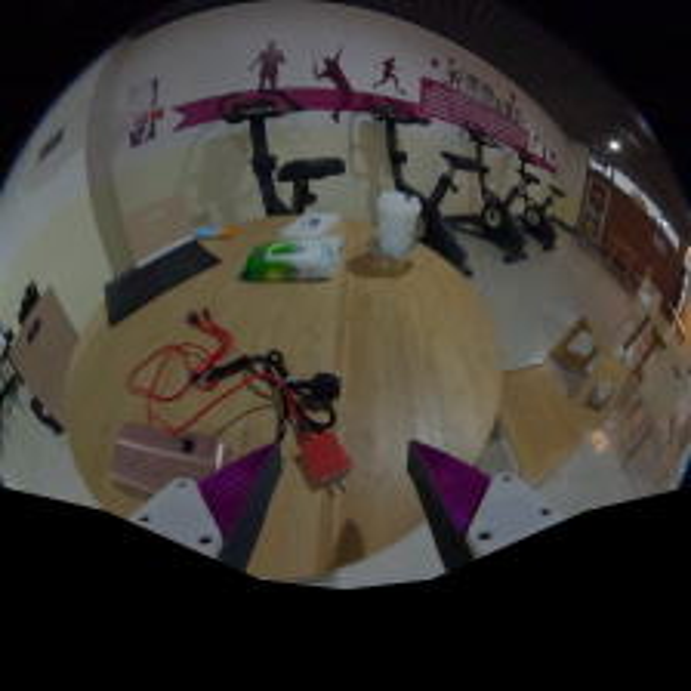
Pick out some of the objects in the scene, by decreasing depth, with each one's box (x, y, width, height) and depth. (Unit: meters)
1. black exercise bike: [518, 151, 47, 99]; 3.007 m
2. black exercise bike: [447, 123, 81, 139]; 2.535 m
3. black exercise bike: [364, 96, 114, 182]; 1.783 m
4. blue marker: [194, 225, 40, 16]; 0.677 m
5. green wet wipes pack: [241, 238, 101, 43]; 0.500 m
6. black folder: [105, 241, 114, 86]; 0.497 m
7. white cup: [376, 191, 47, 65]; 0.463 m
8. red cable: [126, 308, 173, 127]; 0.422 m
9. black power cord: [207, 349, 132, 92]; 0.299 m
10. red charger: [302, 432, 50, 55]; 0.258 m
11. pink power strip: [111, 423, 120, 71]; 0.219 m

